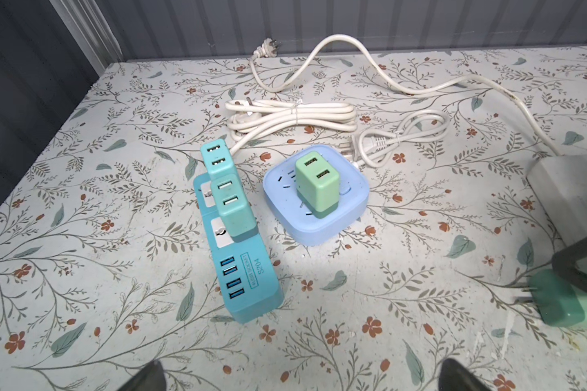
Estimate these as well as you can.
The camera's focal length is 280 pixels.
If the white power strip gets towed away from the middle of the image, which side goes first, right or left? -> right
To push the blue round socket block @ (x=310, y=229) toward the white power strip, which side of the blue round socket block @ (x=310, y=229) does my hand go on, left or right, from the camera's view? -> left
